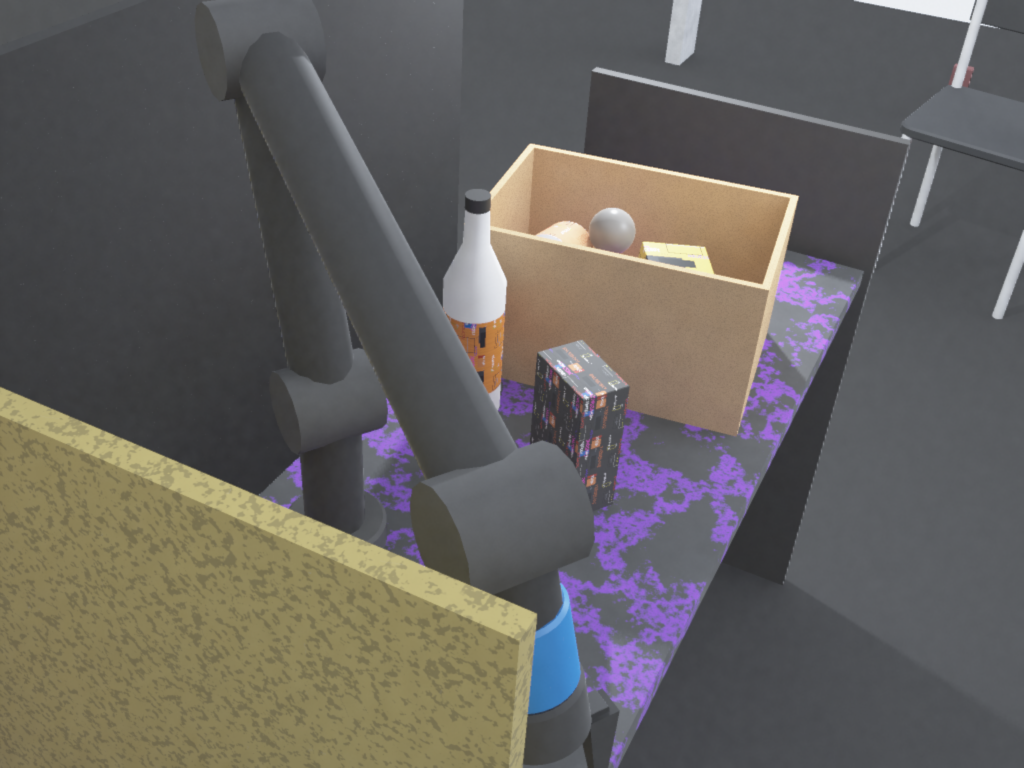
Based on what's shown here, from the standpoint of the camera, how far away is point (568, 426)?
3.996ft

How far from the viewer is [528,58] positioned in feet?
14.92

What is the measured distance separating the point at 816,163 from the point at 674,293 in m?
0.56

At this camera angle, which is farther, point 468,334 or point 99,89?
point 468,334

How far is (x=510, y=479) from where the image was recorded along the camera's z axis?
2.304ft

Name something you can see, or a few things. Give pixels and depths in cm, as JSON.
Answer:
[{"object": "bottle", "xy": [478, 294], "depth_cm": 130.1}, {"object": "box", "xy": [581, 414], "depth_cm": 118.4}]

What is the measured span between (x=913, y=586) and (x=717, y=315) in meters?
1.20

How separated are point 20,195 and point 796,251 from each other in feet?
3.96

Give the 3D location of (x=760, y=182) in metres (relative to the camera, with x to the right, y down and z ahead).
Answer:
(0.407, -0.330, 1.811)

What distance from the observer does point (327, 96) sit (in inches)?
37.15

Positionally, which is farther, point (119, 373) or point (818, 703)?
point (818, 703)

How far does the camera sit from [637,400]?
1436 millimetres

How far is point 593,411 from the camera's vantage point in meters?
1.19

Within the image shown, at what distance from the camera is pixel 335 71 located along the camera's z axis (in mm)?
1591

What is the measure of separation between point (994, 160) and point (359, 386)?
2382 mm

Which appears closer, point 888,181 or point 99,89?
point 99,89

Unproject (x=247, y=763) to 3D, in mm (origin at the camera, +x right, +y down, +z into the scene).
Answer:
(-180, 259, 754)

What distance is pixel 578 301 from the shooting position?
1.38 meters
